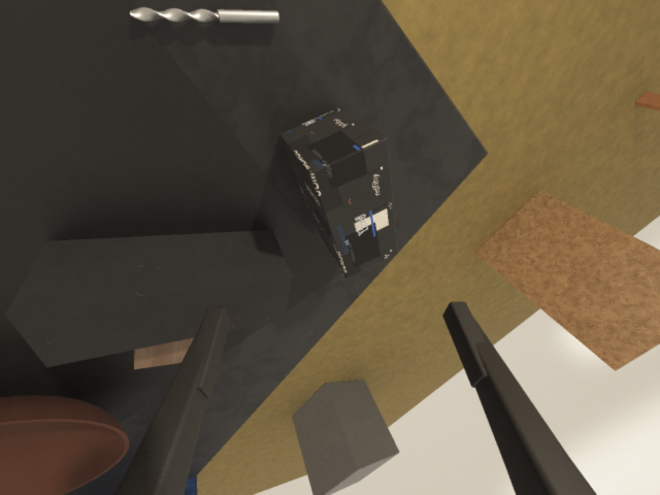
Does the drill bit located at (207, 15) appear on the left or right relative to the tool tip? left
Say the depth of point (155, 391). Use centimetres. 27.8
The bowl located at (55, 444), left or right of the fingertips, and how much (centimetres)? left 26.9
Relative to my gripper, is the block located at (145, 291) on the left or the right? left
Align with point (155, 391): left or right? left
